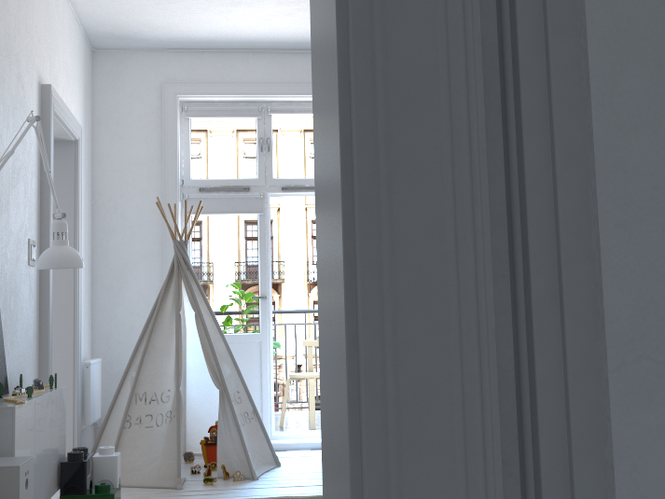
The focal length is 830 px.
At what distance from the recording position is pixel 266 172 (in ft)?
20.2

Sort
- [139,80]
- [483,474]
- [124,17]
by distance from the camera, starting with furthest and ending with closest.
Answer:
[139,80]
[124,17]
[483,474]

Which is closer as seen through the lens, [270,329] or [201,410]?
[201,410]

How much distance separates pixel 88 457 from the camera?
12.5 ft

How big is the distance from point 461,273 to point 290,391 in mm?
27818

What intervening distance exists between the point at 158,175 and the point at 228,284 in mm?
947

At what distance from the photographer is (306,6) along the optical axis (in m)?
5.31

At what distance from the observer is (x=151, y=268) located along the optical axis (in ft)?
19.2

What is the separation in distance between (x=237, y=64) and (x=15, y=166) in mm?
2687

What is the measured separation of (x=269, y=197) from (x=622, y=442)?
18.4 feet

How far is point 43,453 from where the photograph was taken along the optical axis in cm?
342

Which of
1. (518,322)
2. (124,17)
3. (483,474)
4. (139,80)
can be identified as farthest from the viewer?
(139,80)

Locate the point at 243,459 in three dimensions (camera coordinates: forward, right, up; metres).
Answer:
(4.86, -0.52, -1.23)

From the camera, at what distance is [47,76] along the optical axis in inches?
173

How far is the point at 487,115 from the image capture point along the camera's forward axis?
74 cm

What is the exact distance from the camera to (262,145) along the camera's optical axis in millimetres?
6125

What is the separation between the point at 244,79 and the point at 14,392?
338 centimetres

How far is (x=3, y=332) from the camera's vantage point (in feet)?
11.4

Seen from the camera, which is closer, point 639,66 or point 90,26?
point 639,66

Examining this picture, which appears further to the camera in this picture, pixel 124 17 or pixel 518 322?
pixel 124 17

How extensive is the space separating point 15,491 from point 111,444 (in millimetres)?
2348

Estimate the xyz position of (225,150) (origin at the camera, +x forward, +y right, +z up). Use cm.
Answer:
(615, -80, 74)

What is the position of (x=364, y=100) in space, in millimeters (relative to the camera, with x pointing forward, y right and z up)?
(669, 26, 121)
